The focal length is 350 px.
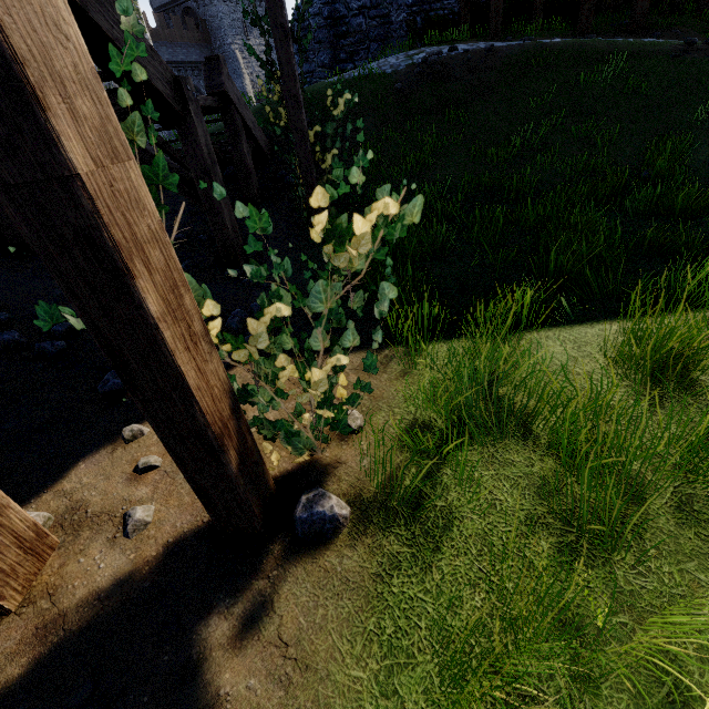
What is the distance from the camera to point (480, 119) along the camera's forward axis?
9.07 meters

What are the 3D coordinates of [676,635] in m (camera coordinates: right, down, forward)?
(1.26, 1.10, 1.39)

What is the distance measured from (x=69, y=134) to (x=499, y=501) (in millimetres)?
2476

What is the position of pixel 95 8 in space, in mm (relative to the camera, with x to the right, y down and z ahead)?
(-2347, -3141, 3217)

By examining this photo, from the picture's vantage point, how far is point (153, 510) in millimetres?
2301

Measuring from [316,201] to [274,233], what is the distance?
575cm

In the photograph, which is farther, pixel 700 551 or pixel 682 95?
pixel 682 95

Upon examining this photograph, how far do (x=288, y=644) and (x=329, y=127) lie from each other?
294 inches

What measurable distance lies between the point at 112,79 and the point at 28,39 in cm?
418

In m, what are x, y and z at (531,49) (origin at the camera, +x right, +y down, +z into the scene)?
(4.79, -8.27, 9.60)

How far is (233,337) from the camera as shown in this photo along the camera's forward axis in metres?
1.97

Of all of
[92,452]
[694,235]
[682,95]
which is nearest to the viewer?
[92,452]

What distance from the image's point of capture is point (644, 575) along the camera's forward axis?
1702 millimetres

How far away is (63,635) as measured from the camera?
1.77 m

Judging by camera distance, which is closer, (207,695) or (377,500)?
(207,695)

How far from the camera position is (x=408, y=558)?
6.27ft

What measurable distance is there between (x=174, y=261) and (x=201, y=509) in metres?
1.65

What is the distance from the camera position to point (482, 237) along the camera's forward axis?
549 centimetres

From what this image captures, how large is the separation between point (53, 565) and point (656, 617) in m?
3.12

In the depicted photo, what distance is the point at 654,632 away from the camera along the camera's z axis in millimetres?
1529

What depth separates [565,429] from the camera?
7.50 ft

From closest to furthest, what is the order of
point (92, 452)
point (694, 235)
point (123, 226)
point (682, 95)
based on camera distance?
point (123, 226) < point (92, 452) < point (694, 235) < point (682, 95)
